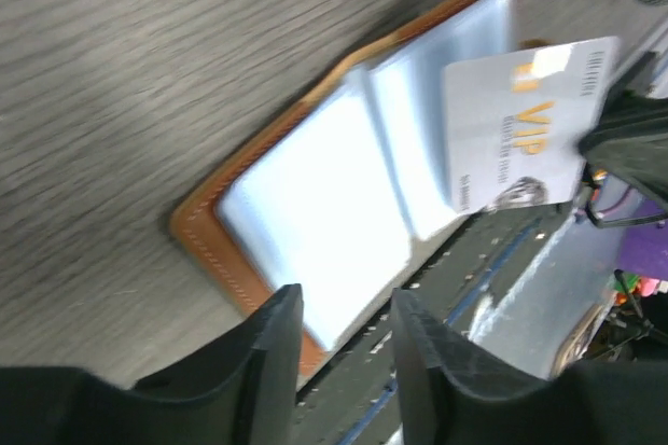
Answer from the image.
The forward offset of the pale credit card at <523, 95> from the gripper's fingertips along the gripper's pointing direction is 6cm.
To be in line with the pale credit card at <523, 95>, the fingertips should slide 6cm right.
